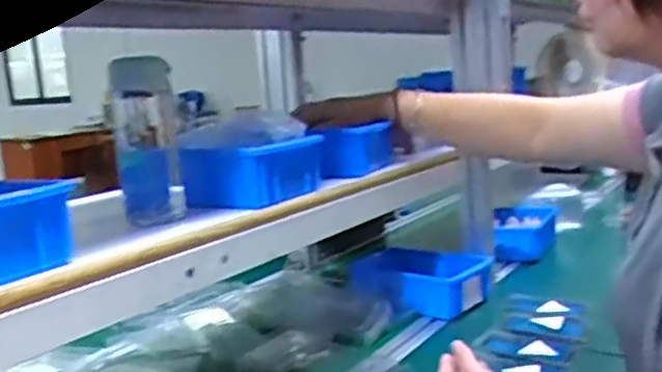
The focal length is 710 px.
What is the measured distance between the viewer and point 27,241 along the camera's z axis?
0.518 metres

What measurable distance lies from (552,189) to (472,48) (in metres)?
0.567

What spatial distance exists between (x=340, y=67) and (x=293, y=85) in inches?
3.75

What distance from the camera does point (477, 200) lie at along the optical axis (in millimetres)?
1143

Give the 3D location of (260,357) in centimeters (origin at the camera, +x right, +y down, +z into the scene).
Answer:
(-8.9, 21.8, 89.8)

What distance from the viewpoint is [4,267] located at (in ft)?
1.651

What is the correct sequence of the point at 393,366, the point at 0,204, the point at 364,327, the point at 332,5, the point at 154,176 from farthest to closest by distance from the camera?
the point at 332,5, the point at 364,327, the point at 393,366, the point at 154,176, the point at 0,204

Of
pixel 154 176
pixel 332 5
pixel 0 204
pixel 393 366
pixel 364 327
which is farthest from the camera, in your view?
pixel 332 5

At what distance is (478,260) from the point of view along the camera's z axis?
1.129m

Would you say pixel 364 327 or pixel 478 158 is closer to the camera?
pixel 364 327

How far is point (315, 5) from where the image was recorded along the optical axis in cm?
125.3

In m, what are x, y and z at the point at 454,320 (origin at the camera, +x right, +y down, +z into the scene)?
(0.178, 0.193, 1.016)

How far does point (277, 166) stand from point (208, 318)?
13.93 inches

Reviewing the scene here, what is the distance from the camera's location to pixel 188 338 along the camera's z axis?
3.145 ft

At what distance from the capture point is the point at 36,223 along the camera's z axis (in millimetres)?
524

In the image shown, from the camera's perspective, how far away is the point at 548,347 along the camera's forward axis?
87.4cm

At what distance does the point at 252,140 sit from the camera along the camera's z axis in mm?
785

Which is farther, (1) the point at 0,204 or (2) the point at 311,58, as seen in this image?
(2) the point at 311,58

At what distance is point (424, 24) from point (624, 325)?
2.087 ft

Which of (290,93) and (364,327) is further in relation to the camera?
(290,93)

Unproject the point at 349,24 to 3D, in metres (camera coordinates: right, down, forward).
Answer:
(0.032, -0.283, 1.241)

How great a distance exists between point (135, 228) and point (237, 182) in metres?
0.114

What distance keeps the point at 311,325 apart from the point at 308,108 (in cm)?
31.6
